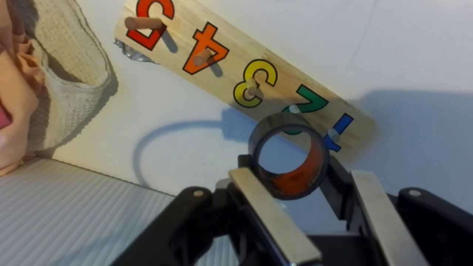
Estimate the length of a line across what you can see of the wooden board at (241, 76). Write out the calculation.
Real span ≈ 5.3 cm
Opposite edges: (226, 102), (261, 44)
Apparent span = sqrt((261 - 226)^2 + (102 - 44)^2) = 68 px
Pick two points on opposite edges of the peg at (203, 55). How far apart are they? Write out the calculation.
Real span ≈ 1.5 cm
Opposite edges: (194, 63), (210, 51)
Apparent span = sqrt((210 - 194)^2 + (63 - 51)^2) = 20 px
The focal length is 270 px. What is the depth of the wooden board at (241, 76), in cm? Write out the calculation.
Distance from the camera = focal length * real span / apparent span = 270 * 5.3 / 68 = 21.0 cm
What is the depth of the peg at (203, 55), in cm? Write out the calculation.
Distance from the camera = focal length * real span / apparent span = 270 * 1.5 / 20 = 20.2 cm
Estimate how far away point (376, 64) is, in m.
0.216
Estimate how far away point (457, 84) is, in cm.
22.0
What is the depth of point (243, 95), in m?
0.220
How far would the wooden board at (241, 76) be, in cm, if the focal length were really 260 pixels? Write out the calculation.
Distance from the camera = focal length * real span / apparent span = 260 * 5.3 / 68 = 20.3 cm
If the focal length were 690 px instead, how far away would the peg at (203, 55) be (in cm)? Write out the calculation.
Distance from the camera = focal length * real span / apparent span = 690 * 1.5 / 20 = 51.8 cm
